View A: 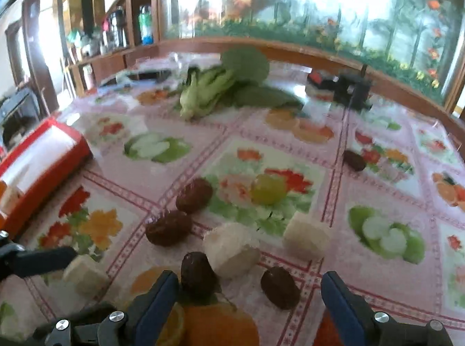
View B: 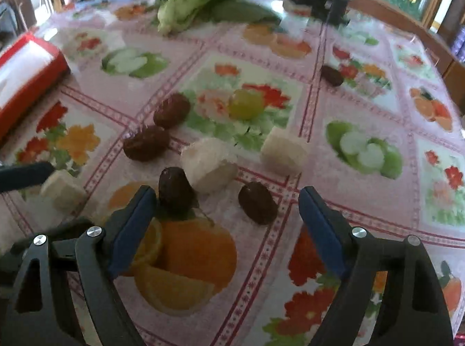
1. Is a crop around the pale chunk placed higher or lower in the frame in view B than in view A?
higher
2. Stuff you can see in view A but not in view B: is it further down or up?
up
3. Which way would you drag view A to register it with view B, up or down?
up
